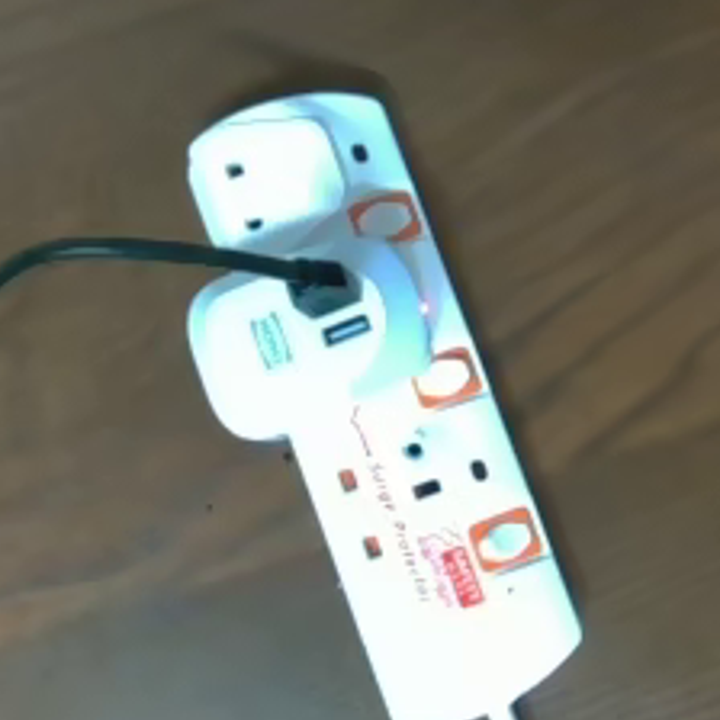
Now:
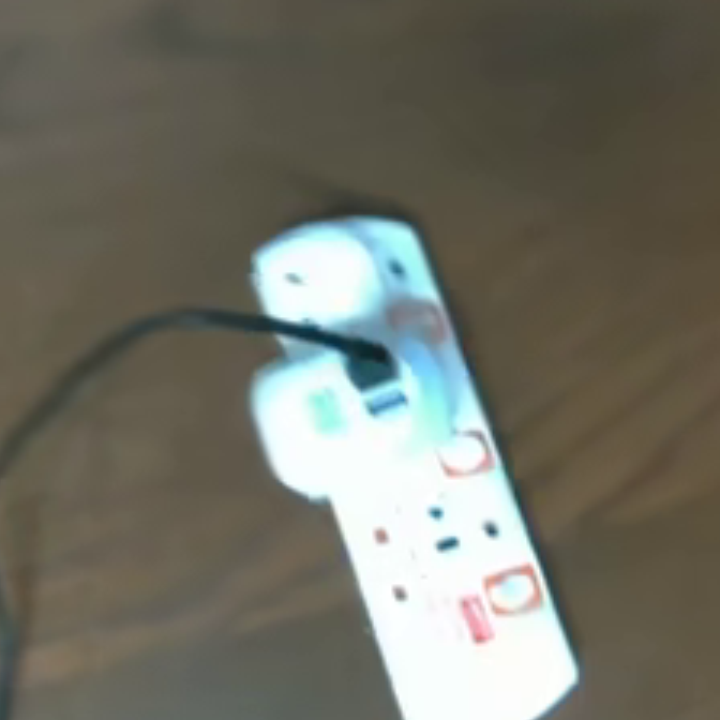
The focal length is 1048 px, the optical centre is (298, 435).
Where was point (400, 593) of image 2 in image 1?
[372, 546]
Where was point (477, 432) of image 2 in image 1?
[459, 351]
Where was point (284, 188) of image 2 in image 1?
[228, 51]
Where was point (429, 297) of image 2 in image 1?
[399, 186]
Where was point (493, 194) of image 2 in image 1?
[477, 49]
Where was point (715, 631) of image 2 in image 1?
out of view
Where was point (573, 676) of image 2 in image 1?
[577, 636]
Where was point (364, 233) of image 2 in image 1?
[322, 111]
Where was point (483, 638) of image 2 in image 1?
[471, 599]
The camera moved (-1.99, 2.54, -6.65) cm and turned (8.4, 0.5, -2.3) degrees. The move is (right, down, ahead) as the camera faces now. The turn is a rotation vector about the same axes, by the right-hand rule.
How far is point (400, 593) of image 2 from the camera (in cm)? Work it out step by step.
In image 1: (372, 546)
Lens distortion: small
Corrected for the turn = (372, 546) rotated by (-8.4, -0.5, 2.3) degrees = (357, 708)
Parallax in y = 708 - 593 = 115 px
Pixels from centre = 708 - 435 = 273 px
Depth = (focal length · move down - pixels from centre · move ahead) / parallax = (1048 · 2.54 - 273 · (-6.65)) / 115 = (2661.92 - (-1815.45)) / 115 = 4477.37 / 115 = 38.9 cm
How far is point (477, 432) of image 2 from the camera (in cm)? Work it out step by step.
In image 1: (459, 351)
Lens distortion: small
Corrected for the turn = (459, 351) rotated by (-8.4, -0.5, 2.3) degrees = (450, 511)
Parallax in y = 511 - 432 = 79 px
Pixels from centre = 511 - 435 = 76 px
Depth = (focal length · move down - pixels from centre · move ahead) / parallax = (1048 · 2.54 - 76 · (-6.65)) / 79 = (2661.92 - (-505.4)) / 79 = 3167.32 / 79 = 40.1 cm
